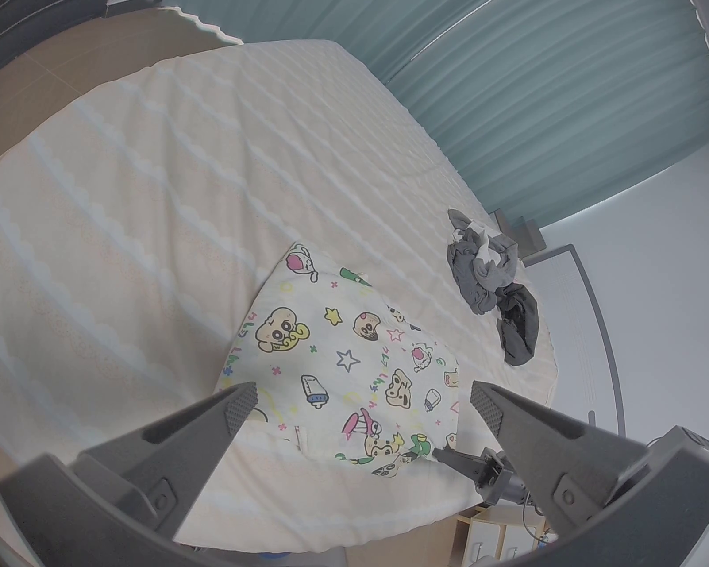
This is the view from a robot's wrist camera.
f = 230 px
> Along the camera's depth axis, how much farther is point <405, 243> than point <164, 153>?
A. 2.9 inches B. 5.6 inches C. 1.5 inches D. 10.8 inches
D. 10.8 inches
> Along the camera's depth axis, how much farther is point <278, 239> than point <302, 476>?
A. 3.3 inches B. 4.6 inches
A. 3.3 inches
> Along the camera's depth axis, how much farther is point <423, 471> than point <227, 320>?
A. 3.7 inches B. 1.6 inches C. 2.4 inches
A. 3.7 inches
> Report the point-to-point distance between point <164, 153> and point <227, 320>.
A. 5.6 inches B. 8.5 inches
B. 8.5 inches
